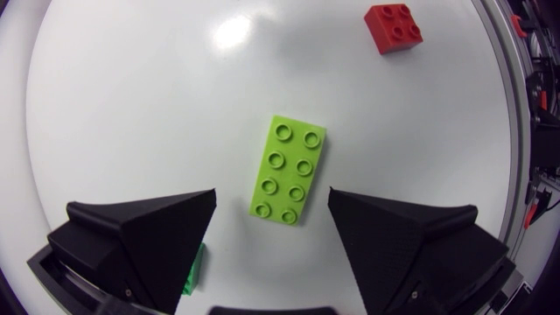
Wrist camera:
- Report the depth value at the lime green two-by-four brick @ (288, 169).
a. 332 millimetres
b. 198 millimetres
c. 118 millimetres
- c. 118 millimetres
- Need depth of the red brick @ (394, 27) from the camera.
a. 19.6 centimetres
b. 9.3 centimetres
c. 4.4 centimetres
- b. 9.3 centimetres
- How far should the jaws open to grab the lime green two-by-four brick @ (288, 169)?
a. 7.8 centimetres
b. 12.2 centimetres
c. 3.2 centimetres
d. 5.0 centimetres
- c. 3.2 centimetres
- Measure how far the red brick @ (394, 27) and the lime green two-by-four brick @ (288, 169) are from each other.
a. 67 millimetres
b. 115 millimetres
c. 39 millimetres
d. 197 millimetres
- b. 115 millimetres
